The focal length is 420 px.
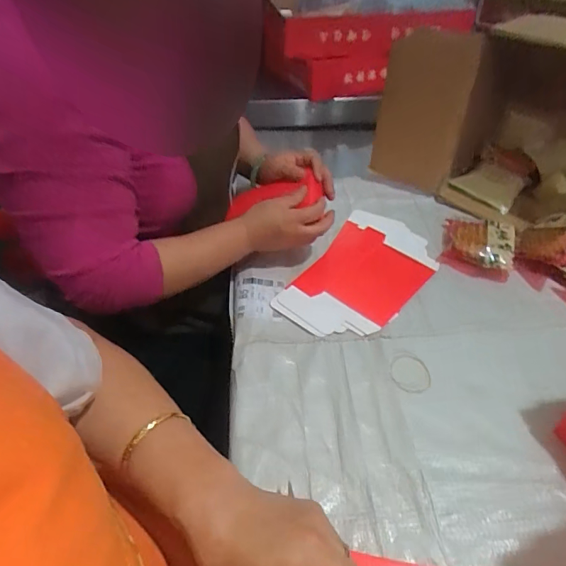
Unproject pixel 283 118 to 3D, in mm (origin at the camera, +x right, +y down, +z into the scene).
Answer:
(1, -421, 1078)

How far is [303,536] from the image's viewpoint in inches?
10.41

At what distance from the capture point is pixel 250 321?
0.572 meters

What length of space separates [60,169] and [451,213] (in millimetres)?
610

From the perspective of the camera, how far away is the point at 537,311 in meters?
0.573

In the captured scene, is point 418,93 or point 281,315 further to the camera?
point 418,93

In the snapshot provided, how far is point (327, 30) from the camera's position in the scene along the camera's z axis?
0.905 metres

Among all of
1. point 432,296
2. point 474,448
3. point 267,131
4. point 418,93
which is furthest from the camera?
point 267,131

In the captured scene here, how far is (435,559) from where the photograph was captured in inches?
14.92

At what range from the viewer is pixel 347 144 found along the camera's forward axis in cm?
122.8

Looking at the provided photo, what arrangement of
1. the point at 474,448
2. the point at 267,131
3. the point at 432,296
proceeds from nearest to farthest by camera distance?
the point at 474,448 < the point at 432,296 < the point at 267,131

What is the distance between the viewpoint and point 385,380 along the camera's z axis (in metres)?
0.506

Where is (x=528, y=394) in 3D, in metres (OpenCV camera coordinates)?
(0.290, 0.131, 0.496)

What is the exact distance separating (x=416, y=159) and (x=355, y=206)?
2.041 ft

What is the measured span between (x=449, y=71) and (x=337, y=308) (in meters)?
0.624

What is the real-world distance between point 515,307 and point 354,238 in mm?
258

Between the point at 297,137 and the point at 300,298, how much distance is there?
0.729 m

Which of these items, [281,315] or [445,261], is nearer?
[281,315]

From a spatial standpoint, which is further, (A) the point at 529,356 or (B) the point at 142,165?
(A) the point at 529,356

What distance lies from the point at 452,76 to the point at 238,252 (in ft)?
2.180

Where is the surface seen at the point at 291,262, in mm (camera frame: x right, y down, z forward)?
(14, -34, 681)

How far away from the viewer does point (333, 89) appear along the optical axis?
1186 millimetres

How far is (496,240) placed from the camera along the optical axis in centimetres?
65.0
